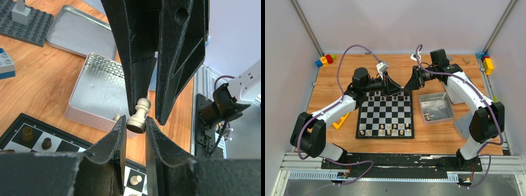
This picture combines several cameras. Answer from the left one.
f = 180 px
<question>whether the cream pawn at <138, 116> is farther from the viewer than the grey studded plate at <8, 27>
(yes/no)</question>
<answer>No.</answer>
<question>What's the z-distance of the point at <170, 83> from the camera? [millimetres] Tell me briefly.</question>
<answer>The z-distance from the camera to the point at <170, 83> is 130 millimetres.</answer>
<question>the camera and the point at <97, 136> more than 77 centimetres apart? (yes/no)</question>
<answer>No.</answer>
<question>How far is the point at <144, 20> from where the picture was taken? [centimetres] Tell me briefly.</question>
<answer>The depth of the point at <144, 20> is 15.0 centimetres.</answer>
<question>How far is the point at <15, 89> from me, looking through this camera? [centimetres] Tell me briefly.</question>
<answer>From where the picture was taken, the point at <15, 89> is about 36.4 centimetres away.</answer>
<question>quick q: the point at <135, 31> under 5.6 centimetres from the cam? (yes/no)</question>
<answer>No.</answer>
